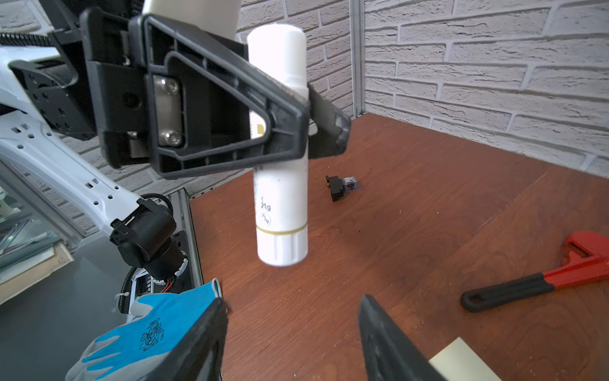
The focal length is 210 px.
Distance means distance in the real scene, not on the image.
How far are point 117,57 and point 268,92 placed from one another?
0.079 metres

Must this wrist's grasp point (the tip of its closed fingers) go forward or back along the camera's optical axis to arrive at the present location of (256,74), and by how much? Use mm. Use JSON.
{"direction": "back", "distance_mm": 22}

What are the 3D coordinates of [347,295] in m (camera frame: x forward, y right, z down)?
(0.329, 0.086, 0.158)

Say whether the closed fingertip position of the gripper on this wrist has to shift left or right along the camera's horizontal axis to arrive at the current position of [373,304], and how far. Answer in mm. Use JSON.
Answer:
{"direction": "right", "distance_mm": 33}

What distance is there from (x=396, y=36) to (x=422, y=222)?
56.1 cm

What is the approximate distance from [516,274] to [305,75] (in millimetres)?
411

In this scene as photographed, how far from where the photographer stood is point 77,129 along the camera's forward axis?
0.173 m

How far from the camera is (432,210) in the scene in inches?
16.33

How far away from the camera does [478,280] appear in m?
0.305

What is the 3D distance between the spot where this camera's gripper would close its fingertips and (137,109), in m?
0.109

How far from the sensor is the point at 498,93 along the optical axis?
49.8 centimetres

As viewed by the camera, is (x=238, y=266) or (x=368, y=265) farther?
(x=238, y=266)

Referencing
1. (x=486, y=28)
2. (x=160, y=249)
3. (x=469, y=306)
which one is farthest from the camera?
(x=486, y=28)

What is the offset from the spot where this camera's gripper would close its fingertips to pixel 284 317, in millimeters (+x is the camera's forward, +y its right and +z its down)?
(232, -10, 138)

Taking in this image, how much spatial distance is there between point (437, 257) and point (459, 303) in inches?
2.72

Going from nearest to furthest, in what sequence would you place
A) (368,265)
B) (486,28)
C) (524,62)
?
(368,265) → (524,62) → (486,28)

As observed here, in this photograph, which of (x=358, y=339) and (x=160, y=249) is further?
(x=160, y=249)

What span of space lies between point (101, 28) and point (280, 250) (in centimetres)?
11.4

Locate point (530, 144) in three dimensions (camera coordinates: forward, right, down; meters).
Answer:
(0.483, 0.542, -0.087)

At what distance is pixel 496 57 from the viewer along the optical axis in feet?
1.562

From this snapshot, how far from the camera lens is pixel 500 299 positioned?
0.884ft

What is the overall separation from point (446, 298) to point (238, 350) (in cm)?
30.1

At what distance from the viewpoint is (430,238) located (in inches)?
14.59

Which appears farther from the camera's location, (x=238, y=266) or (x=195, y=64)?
(x=238, y=266)

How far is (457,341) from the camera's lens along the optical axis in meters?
0.260

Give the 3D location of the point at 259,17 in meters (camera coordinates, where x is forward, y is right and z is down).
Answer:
(0.595, -0.088, -0.439)

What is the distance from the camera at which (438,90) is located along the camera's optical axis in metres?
0.610
